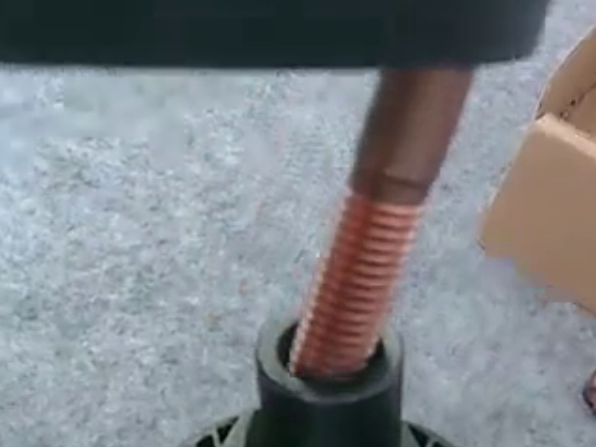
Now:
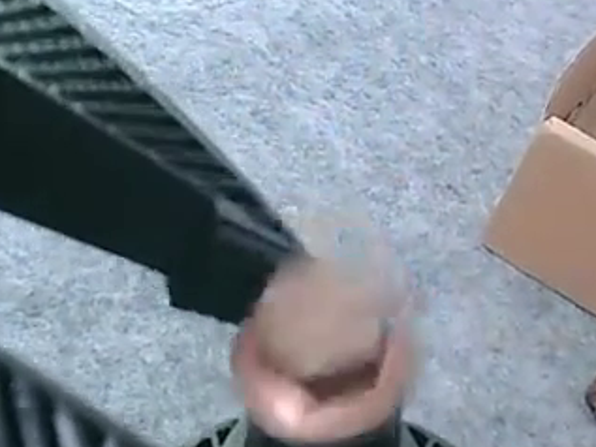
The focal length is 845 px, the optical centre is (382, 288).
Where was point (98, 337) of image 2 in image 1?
[94, 339]
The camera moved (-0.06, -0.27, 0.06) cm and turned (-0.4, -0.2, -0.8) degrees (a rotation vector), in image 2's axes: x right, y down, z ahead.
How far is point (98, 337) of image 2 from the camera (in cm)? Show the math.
Match in image 1: (94, 339)
Lens distortion: small
Without the rotation = (94, 339) rotated by (0.4, 0.2, 0.8) degrees = (97, 329)
Disparity in y = 329 - 337 = -8 px, too small to triangulate
Depth ≈ 27.7 cm
